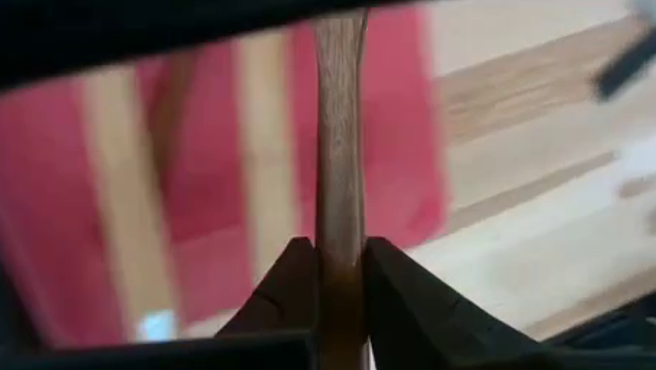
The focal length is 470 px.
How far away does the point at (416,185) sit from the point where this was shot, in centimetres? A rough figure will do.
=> 26 centimetres
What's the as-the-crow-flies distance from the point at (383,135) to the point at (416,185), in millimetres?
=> 41 millimetres
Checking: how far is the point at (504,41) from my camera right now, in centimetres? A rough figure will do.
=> 29 centimetres
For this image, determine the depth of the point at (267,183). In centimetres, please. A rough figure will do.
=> 20 centimetres
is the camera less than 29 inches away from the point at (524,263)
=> Yes
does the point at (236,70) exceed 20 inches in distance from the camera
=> No
